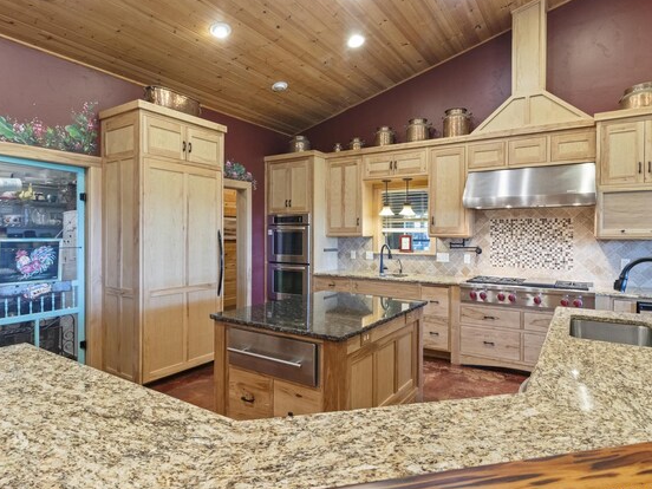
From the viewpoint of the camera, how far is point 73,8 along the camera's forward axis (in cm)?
293

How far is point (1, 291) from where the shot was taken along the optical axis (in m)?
3.18

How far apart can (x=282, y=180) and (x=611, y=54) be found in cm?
386

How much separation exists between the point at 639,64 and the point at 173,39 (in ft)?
14.5

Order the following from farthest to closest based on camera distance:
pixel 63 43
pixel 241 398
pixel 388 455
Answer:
pixel 63 43
pixel 241 398
pixel 388 455

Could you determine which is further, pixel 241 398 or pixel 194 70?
pixel 194 70

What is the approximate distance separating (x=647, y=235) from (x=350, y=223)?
3023 millimetres

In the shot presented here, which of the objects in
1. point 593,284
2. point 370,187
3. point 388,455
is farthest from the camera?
point 370,187

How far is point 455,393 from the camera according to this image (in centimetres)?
341

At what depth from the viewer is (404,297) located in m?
4.45

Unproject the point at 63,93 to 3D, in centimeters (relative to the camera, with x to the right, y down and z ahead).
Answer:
(-226, -130, 344)

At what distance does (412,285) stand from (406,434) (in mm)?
3615

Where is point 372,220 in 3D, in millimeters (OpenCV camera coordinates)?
(623, -322, 5258)

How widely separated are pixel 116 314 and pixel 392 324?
2.60m

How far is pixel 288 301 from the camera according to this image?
2.85m

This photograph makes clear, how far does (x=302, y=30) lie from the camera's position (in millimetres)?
3715

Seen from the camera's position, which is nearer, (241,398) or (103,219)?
(241,398)

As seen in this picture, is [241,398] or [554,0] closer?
[241,398]

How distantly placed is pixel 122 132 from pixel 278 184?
7.15 ft

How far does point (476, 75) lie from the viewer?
4601 mm

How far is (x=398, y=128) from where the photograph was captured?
512cm

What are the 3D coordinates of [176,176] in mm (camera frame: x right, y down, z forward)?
(-1389, -632, 3704)

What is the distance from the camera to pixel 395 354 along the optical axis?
2607 millimetres
